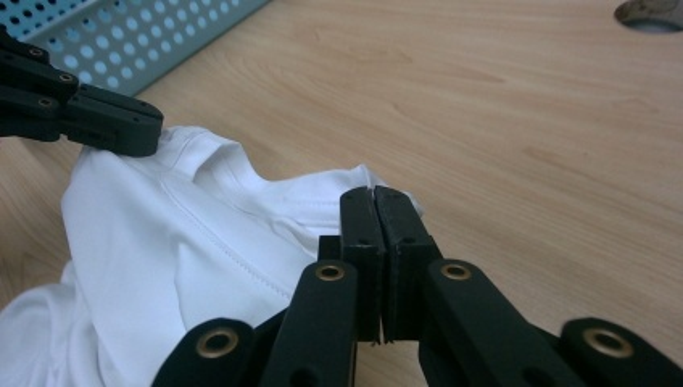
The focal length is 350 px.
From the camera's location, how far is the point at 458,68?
254 mm

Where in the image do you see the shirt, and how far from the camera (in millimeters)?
[200,242], 150 millimeters

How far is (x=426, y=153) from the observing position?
21.3cm

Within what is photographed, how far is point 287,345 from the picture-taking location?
52 mm

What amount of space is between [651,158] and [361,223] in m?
0.181

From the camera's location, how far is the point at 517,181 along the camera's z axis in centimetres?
18.8

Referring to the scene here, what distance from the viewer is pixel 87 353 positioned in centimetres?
15.7

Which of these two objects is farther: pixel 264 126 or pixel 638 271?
pixel 264 126

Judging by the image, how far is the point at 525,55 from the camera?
0.246 m

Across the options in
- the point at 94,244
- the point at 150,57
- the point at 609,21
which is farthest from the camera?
the point at 150,57

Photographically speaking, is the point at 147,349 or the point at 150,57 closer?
the point at 147,349

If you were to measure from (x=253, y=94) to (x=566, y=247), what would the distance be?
24.7 cm

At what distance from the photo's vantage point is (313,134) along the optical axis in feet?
0.811

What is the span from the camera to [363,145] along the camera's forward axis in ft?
0.753

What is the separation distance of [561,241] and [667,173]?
0.067 m

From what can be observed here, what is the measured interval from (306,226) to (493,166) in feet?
0.360

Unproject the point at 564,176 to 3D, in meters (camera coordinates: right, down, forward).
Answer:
(0.118, -0.009, 0.184)

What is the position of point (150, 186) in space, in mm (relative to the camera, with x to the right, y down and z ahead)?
(-93, -3, 170)
